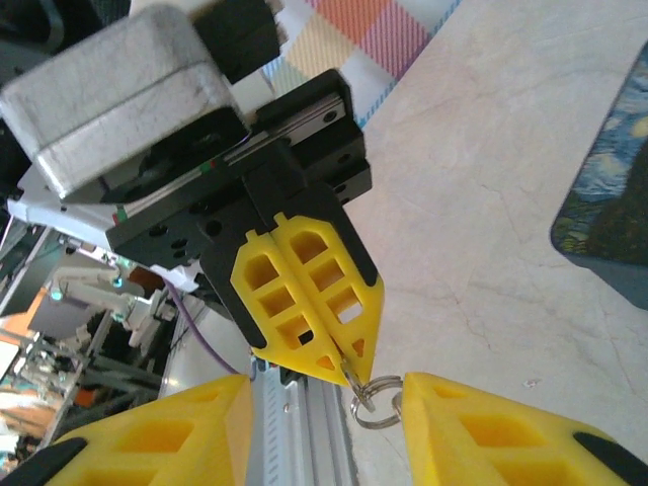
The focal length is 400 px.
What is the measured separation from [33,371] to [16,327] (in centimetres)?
44.2

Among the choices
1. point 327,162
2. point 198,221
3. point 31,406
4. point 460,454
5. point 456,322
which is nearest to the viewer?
point 460,454

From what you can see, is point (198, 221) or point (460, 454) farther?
point (198, 221)

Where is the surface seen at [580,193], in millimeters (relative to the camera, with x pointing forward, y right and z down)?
(191, 127, -24)

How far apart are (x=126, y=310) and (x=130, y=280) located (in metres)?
0.103

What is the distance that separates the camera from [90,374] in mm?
3157

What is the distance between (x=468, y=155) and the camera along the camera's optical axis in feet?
1.316

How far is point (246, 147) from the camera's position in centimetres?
14.3

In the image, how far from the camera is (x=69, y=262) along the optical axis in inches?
49.24

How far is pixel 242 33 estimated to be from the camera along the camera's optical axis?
8.9cm

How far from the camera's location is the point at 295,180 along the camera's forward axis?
0.134m

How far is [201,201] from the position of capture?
13.5 cm

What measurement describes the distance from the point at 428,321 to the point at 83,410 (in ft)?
12.178

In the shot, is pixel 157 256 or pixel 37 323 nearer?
pixel 157 256

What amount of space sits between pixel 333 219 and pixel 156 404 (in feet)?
0.258

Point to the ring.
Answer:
(377,402)

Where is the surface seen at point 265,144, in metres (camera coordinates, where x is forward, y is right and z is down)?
(0.142, -0.019, -0.036)

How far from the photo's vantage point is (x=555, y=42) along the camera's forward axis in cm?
37.2
